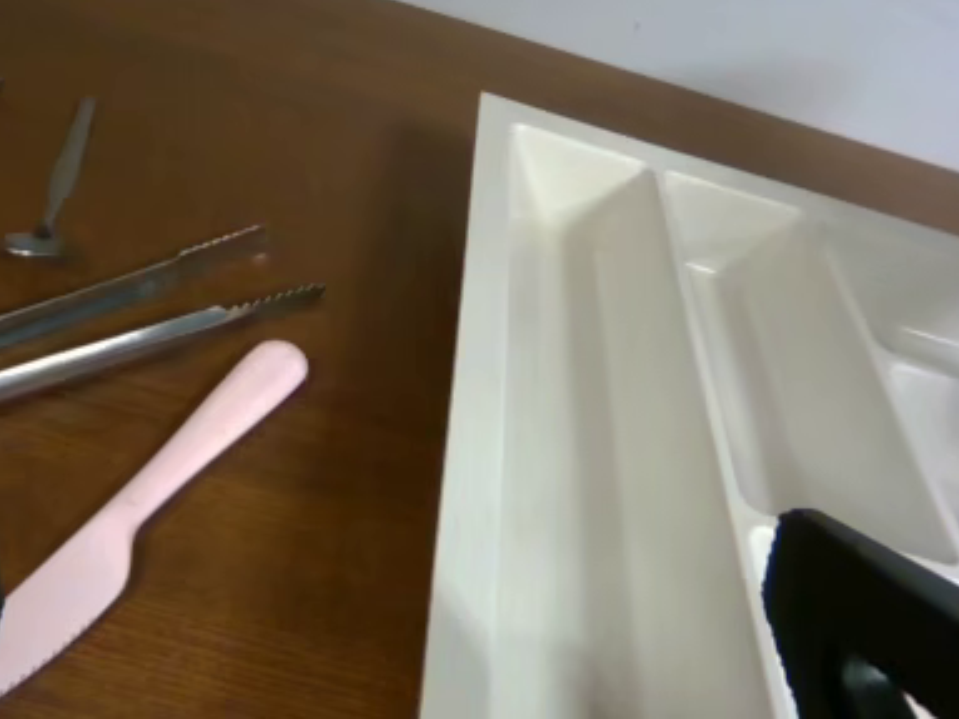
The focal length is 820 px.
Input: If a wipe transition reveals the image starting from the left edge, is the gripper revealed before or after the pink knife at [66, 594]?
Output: After.
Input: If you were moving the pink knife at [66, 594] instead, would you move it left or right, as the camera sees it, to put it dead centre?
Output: Right.
